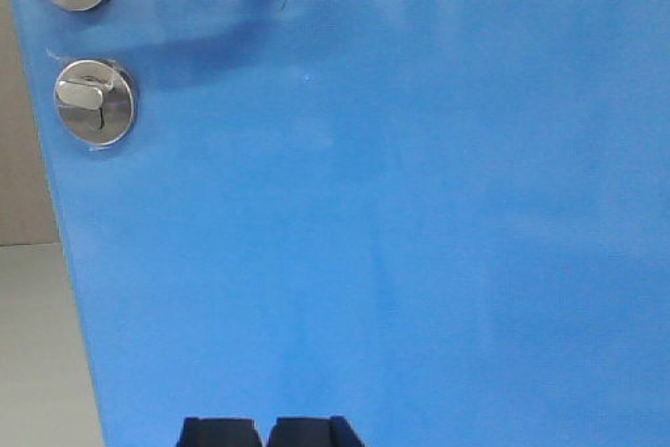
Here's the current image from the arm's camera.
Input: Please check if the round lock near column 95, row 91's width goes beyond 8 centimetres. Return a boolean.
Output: False
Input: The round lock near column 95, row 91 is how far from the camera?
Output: It's 385 millimetres away.
